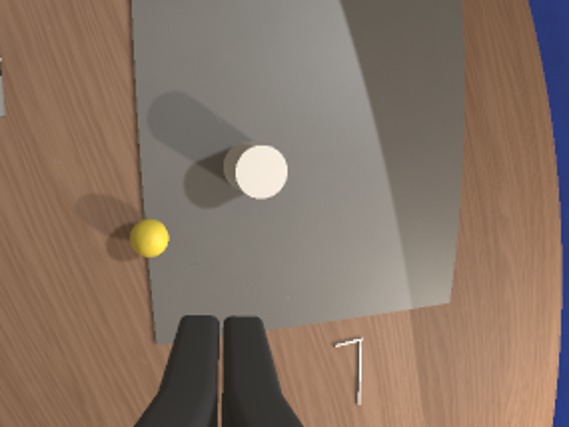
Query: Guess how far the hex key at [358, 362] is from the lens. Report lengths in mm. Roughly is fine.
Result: 410 mm
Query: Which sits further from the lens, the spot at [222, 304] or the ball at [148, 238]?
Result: the spot at [222, 304]
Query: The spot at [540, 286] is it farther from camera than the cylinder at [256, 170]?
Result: yes
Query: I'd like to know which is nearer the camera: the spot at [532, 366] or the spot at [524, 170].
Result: the spot at [524, 170]
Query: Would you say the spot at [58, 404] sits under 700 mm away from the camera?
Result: yes
